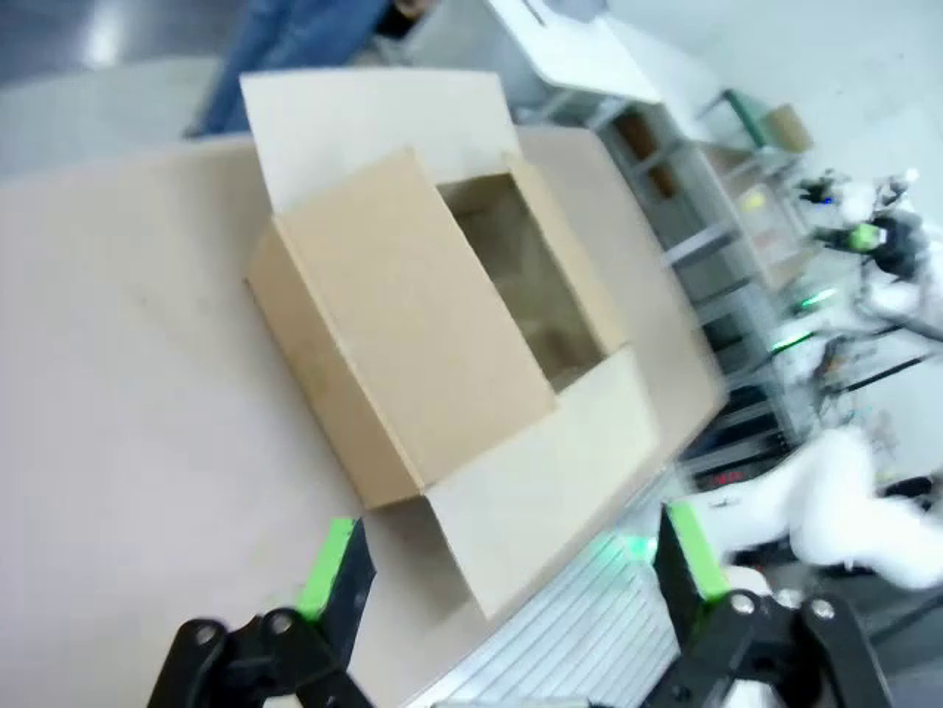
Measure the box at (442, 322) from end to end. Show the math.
True span ~ 24.2 cm
Opposite edges: (357, 171), (508, 438)
Apparent span = sqrt((508 - 357)**2 + (438 - 171)**2) = 307 px
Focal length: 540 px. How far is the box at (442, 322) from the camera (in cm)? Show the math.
Distance = focal length * true span / apparent span = 540 * 24.2 / 307 = 42.6 cm
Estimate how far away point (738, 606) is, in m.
0.089
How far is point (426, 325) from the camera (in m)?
0.404
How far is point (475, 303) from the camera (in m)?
0.409
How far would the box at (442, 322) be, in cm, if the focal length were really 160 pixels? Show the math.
Distance = focal length * true span / apparent span = 160 * 24.2 / 307 = 12.6 cm
